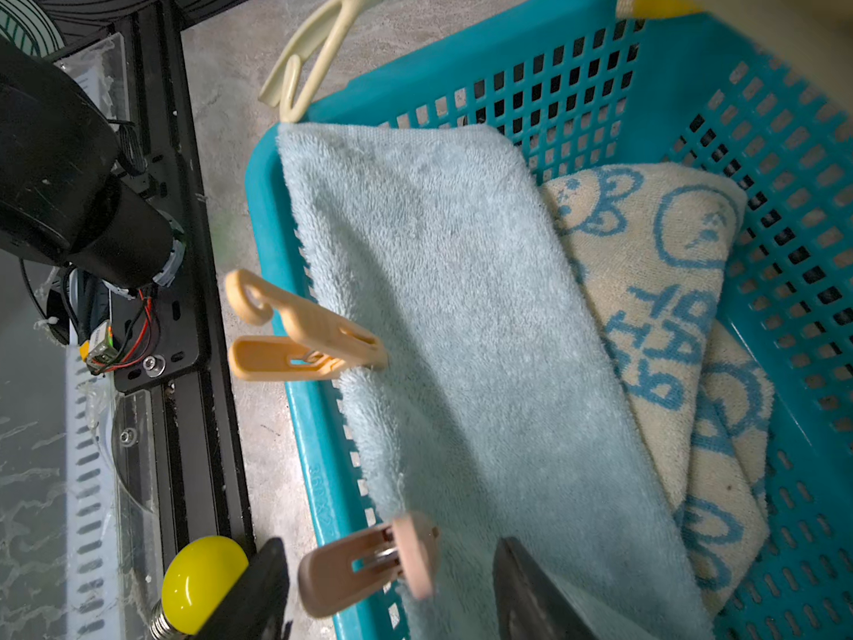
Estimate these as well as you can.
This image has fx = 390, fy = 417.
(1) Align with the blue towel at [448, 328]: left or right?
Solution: Right.
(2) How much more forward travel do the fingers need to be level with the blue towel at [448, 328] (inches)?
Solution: 3.8 in.
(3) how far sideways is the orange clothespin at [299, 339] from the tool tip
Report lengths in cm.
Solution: Left: 2.3 cm.
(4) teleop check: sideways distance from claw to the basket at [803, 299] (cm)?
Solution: Right: 20.8 cm.
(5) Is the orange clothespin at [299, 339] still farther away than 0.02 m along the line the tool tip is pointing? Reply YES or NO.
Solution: YES.
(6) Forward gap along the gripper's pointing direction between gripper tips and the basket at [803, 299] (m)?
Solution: 0.119 m.
